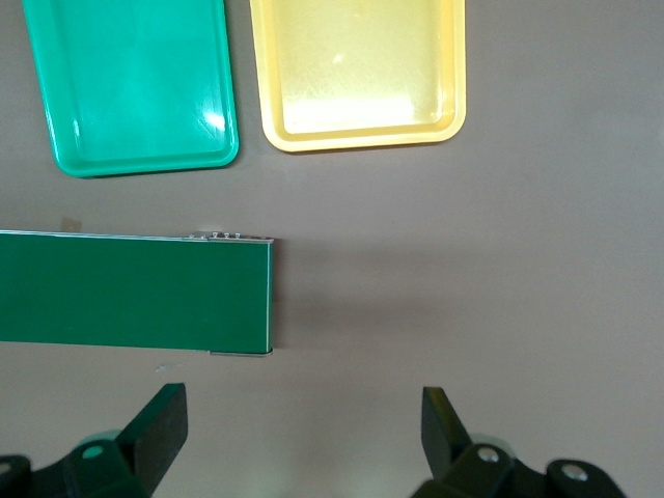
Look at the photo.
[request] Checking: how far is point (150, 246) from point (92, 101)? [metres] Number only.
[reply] 0.223
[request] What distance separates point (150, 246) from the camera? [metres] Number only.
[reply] 0.513
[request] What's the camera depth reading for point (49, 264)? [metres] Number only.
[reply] 0.516
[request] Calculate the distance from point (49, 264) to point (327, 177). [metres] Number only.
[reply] 0.382
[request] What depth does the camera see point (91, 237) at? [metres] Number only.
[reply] 0.511
